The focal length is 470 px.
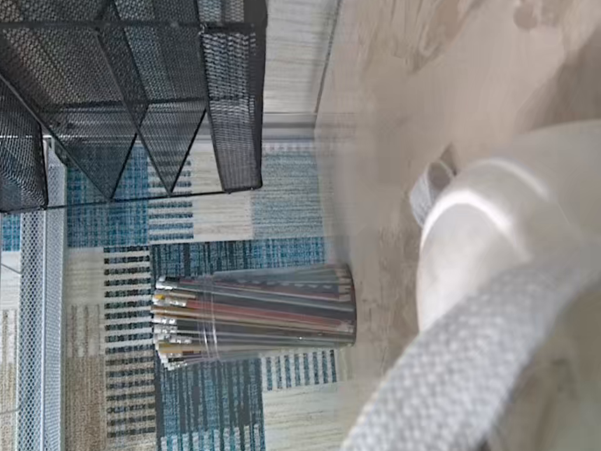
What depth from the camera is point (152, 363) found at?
2.234 feet

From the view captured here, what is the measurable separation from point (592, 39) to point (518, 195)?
0.217 feet

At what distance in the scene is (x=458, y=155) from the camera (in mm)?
211

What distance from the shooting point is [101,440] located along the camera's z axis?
0.653 metres

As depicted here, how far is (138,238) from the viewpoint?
28.55 inches

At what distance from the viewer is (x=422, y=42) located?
9.94 inches

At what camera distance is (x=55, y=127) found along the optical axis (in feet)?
2.198

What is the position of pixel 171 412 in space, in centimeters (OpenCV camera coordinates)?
(-17.4, 24.5, 66.5)

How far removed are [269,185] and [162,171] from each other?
0.176 meters

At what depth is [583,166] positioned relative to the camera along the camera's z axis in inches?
3.41

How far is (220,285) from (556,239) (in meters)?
0.411

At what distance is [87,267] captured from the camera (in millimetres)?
710

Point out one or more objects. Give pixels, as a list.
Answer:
- flat off-white lace (470, 339)

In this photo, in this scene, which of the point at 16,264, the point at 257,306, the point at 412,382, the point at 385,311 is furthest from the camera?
the point at 16,264

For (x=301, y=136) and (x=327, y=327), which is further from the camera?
(x=301, y=136)

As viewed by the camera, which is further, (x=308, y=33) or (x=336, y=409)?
(x=336, y=409)

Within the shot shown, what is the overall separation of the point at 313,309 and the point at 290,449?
0.300m

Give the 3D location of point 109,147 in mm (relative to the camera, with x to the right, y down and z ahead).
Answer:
(-225, -84, 631)
